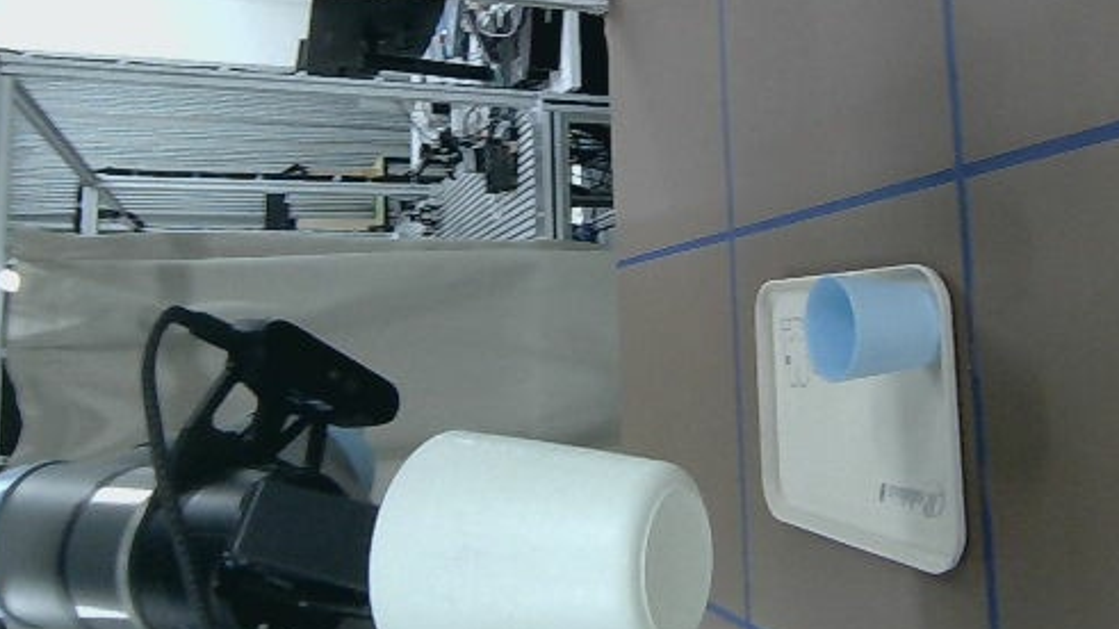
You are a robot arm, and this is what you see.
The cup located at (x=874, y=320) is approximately 9.5 cm in width.
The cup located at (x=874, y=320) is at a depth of 72.2 cm.
